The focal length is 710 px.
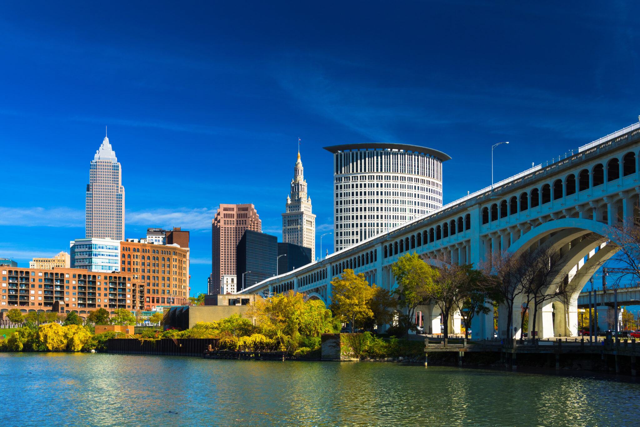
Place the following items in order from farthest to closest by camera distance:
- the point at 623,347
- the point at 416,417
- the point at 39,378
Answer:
1. the point at 39,378
2. the point at 623,347
3. the point at 416,417

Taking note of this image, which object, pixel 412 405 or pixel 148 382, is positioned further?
pixel 148 382

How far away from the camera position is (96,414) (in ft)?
167

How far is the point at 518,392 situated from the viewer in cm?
5681

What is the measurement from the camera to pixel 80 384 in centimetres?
7131

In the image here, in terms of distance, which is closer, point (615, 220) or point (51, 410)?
point (51, 410)

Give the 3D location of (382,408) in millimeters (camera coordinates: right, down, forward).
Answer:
(4449, 13987, 50969)

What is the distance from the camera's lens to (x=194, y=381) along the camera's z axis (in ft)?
236

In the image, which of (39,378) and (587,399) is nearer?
(587,399)

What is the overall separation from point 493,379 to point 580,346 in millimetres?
11447

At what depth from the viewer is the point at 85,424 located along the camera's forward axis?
4662 cm

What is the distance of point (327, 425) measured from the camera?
4488cm

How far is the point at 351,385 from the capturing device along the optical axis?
64.9 metres

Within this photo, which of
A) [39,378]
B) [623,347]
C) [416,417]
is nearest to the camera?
[416,417]

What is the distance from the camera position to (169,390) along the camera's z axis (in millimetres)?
64812

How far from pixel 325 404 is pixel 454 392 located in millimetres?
11548

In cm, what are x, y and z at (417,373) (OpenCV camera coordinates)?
(1026, 1689, 7488)

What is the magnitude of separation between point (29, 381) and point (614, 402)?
2266 inches

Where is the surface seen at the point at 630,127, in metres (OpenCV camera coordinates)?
(31.27, -8.69, 71.56)

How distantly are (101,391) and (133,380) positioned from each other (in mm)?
9848

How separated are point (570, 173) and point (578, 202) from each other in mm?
3944

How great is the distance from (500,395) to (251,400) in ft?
63.9

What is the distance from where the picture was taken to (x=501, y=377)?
6775 centimetres
